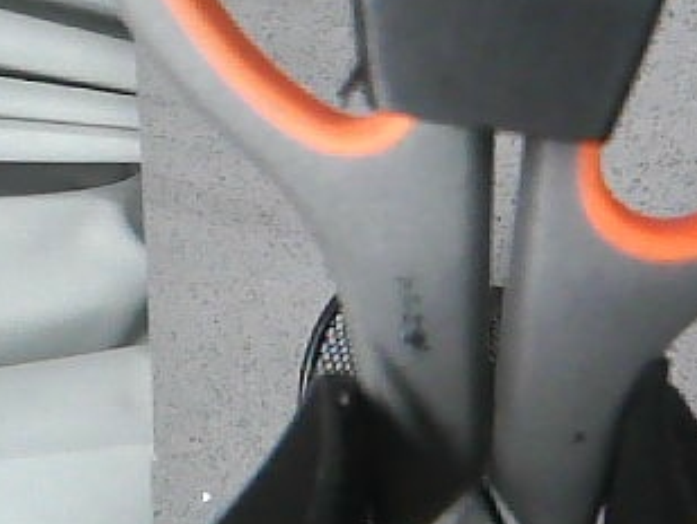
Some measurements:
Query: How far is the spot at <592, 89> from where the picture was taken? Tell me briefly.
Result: Its depth is about 8.5 cm.
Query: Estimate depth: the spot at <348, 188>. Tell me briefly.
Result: Approximately 9.8 cm.
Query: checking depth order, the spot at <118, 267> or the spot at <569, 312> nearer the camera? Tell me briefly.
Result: The closer one is the spot at <569, 312>.
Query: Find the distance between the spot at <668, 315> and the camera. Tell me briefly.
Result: The camera is 10.1 cm from the spot at <668, 315>.
